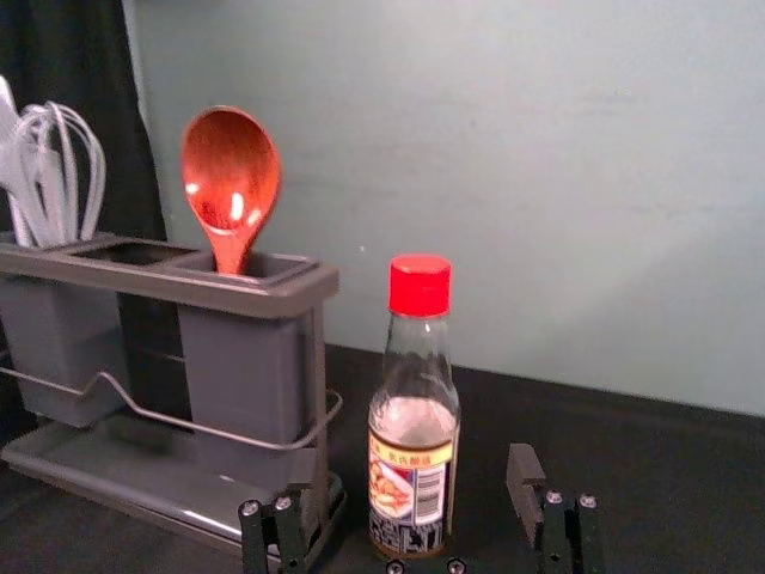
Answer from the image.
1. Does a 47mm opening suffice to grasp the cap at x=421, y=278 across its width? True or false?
True.
